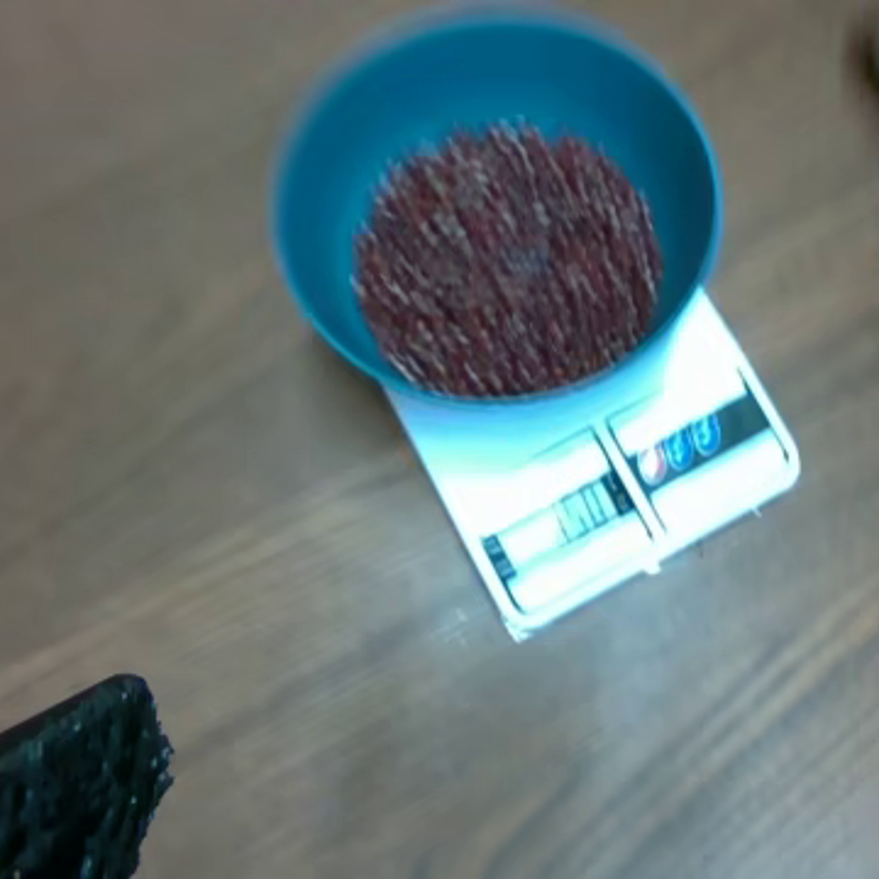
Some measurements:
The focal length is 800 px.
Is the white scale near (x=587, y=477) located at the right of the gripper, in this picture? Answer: yep
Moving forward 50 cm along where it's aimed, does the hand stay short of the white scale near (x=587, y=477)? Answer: nope
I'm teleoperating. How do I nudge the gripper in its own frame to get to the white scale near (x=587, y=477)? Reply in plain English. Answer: It's 1.7 cm right, 9.9 cm down and 24.3 cm forward in the gripper's frame.
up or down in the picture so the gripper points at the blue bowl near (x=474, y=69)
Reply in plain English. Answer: Up from the camera's view.
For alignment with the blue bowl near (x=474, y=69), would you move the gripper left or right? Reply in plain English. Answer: From what I can see, left.
